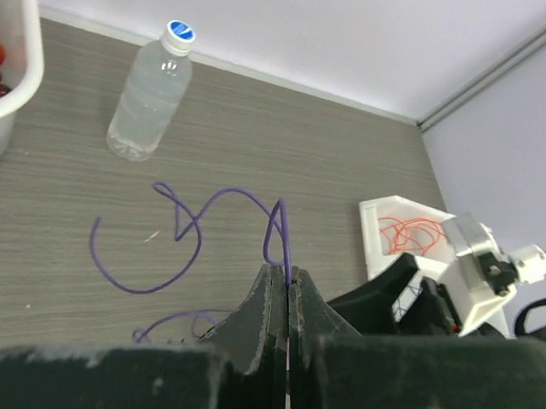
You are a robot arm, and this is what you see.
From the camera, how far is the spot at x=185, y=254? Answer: Its depth is about 22.0 in.
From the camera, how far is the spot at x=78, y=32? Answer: Its depth is about 24.7 in.
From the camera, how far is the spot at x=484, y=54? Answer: Its depth is about 34.5 in.
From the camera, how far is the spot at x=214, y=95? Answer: Its depth is about 28.0 in.
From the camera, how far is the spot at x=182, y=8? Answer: Its depth is about 26.6 in.
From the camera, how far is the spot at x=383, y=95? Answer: Its depth is about 37.4 in.
